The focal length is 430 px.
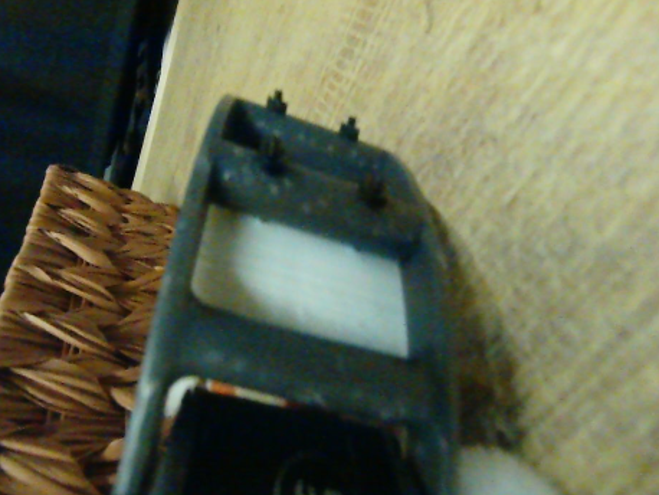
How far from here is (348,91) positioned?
13.4 cm

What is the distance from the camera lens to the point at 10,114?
454 mm

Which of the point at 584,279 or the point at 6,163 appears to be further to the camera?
the point at 6,163

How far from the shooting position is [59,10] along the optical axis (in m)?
0.433

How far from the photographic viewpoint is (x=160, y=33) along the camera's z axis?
492mm

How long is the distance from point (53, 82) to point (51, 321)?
428 mm

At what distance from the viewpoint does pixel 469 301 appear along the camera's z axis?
8.9 centimetres

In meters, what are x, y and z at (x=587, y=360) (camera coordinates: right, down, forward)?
(0.036, 0.016, 0.069)

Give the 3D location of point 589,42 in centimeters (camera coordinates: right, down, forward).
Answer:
(4.1, -3.3, 7.8)

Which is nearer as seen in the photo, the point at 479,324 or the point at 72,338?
the point at 479,324

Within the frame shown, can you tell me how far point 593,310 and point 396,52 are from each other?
79 millimetres

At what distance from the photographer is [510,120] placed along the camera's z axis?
0.087 m

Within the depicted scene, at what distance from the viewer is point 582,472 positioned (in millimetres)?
68

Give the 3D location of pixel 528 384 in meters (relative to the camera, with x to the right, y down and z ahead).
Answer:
(0.031, 0.022, 0.076)

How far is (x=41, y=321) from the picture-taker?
154mm

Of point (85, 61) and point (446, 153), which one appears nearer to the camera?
point (446, 153)

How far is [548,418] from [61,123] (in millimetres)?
570

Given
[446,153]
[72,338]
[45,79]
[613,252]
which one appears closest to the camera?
[613,252]

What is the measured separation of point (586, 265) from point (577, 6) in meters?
0.044

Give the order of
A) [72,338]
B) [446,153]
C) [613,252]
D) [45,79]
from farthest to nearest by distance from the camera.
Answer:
[45,79], [72,338], [446,153], [613,252]

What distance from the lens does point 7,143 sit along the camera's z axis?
1.531ft

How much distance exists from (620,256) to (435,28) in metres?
0.068

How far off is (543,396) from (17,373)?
0.490ft
